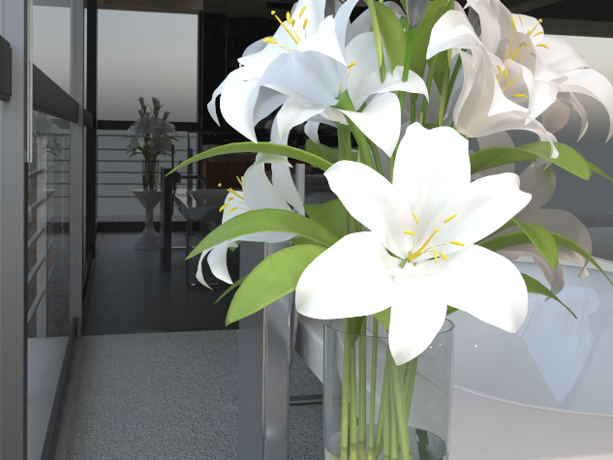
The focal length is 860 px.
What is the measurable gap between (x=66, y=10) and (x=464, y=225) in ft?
12.1

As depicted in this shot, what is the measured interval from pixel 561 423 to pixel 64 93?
2.06 m

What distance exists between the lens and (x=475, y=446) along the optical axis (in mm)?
1228

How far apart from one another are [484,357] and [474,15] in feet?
7.15

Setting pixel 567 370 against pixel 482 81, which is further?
pixel 567 370

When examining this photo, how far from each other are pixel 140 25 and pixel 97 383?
5.50 feet

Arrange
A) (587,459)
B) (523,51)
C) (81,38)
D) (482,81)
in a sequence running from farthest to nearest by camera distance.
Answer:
(81,38)
(587,459)
(523,51)
(482,81)

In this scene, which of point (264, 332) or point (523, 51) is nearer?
point (523, 51)

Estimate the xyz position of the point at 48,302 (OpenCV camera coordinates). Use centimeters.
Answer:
(-94, 26, 323)

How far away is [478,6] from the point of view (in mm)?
839

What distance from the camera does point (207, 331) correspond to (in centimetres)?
421

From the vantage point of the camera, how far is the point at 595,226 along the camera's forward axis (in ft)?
15.2

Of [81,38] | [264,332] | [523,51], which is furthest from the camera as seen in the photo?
[81,38]

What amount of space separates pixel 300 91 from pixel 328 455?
392 millimetres

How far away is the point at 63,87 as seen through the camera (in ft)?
12.7

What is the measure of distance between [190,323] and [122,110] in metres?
1.06

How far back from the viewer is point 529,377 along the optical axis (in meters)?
2.88

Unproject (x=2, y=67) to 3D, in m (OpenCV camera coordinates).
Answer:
(-0.45, -0.24, 1.29)

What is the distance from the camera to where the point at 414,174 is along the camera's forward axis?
2.49 feet

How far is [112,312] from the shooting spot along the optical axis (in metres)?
4.13

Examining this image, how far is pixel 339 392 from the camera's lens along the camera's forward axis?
2.92ft

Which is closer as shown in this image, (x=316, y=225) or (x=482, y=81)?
(x=482, y=81)

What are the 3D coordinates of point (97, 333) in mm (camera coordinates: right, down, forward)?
(-976, 481, 4121)
